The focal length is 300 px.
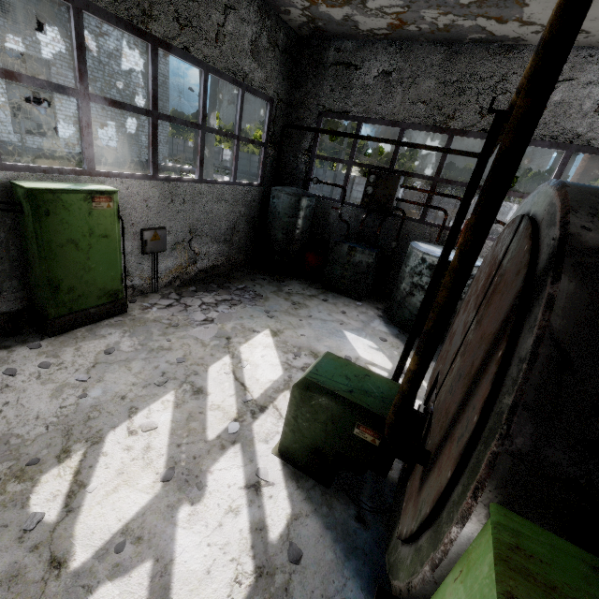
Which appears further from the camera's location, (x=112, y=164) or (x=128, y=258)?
(x=112, y=164)

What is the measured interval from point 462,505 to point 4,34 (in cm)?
3238

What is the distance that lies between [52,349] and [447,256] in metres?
6.26

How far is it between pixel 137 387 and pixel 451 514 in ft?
14.5

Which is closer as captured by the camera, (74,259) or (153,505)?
(153,505)

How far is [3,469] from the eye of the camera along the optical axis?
318 centimetres

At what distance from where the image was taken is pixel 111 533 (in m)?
2.86

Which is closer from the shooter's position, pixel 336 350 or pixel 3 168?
pixel 3 168

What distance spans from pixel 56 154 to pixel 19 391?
2341cm

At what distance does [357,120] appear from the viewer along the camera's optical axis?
29.2 feet

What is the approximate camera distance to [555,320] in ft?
4.37

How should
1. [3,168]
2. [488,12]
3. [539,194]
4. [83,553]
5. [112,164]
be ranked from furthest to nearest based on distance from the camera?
[112,164]
[488,12]
[3,168]
[83,553]
[539,194]

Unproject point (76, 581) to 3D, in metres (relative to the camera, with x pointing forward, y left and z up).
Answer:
(2.51, 1.87, -2.37)

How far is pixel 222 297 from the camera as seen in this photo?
25.2 ft

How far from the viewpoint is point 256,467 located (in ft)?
12.3

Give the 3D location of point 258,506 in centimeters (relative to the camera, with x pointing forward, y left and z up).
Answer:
(332, 45, -230)

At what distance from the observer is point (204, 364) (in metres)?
5.31

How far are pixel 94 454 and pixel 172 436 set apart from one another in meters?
0.85

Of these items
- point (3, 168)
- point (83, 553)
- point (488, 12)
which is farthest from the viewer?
point (488, 12)

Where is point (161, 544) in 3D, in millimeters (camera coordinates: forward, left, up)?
(2854, 1315, -2332)

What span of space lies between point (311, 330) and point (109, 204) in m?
4.74

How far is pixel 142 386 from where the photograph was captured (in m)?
4.59

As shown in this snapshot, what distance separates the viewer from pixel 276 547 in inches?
118
